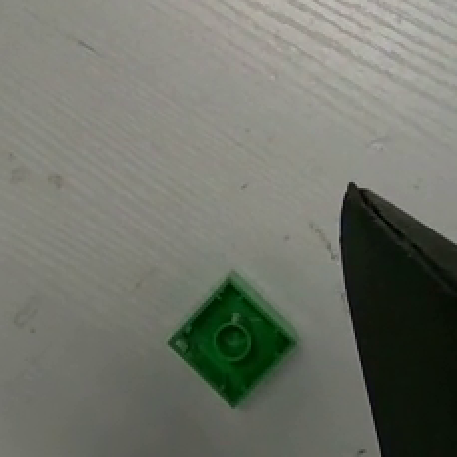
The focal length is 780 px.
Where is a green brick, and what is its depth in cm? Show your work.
Position in the image: (236, 340)
Edge pixels: (199, 375), (268, 306)
Size in the image = √((268 − 199)² + (375 − 306)²) = 98 px
True size ≈ 3.4 cm
Depth = focal length × true size ÷ size in the image = 780 × 3.4 ÷ 98 = 27.1 cm
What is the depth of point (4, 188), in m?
0.30
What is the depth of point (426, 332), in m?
0.10
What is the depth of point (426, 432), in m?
0.10
